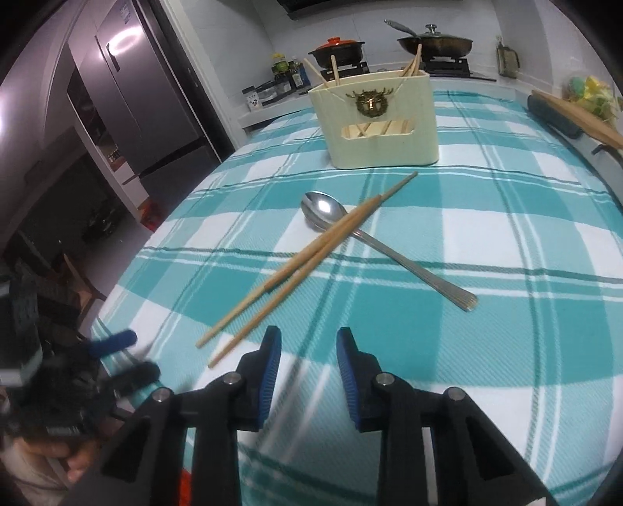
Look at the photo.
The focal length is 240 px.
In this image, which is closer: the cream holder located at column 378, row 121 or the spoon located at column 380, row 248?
The spoon.

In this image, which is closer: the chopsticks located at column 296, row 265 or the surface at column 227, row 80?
The chopsticks located at column 296, row 265.

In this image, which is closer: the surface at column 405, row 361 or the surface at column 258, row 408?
The surface at column 258, row 408.

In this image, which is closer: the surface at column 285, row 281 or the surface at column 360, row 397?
The surface at column 360, row 397.

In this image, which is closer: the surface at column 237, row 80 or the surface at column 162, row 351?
The surface at column 162, row 351.

